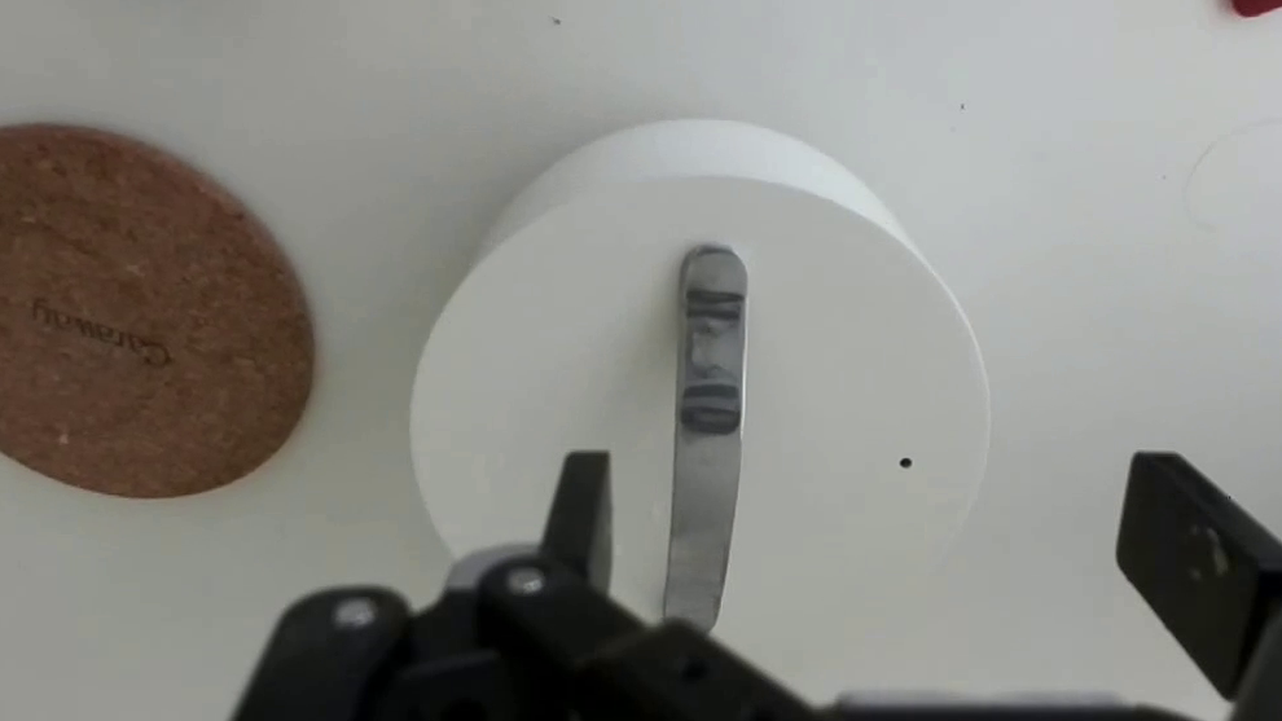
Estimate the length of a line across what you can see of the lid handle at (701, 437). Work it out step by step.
True size ~ 2.1 cm
Opposite edges: (674, 436), (741, 440)
Size in the image = sqrt((741 - 674)**2 + (440 - 436)**2) = 67 px
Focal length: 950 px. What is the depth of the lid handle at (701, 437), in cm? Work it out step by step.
Depth = focal length * true size / size in the image = 950 * 2.1 / 67 = 29.8 cm
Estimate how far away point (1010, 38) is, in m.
0.398
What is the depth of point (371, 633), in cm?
10.3
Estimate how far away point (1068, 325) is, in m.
0.464
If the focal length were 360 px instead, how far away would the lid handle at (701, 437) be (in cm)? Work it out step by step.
Depth = focal length * true size / size in the image = 360 * 2.1 / 67 = 11.3 cm
